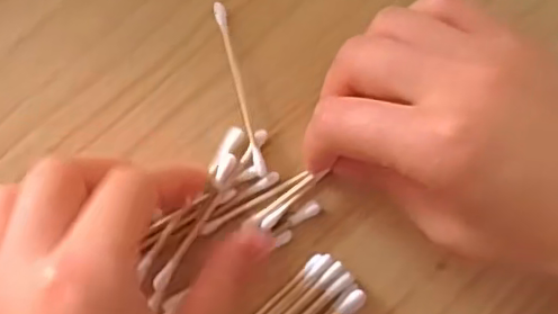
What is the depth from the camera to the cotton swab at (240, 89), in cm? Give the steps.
Opposite edges: (216, 1), (261, 177)
Real span across the view ≈ 7.2 cm
Span in pixels = √((261 - 216)² + (177 - 1)²) = 182 px
Focal length ≈ 700 px
Distance from the camera = focal length · real span / span in pixels = 700 · 7.2 / 182 = 27.7 cm
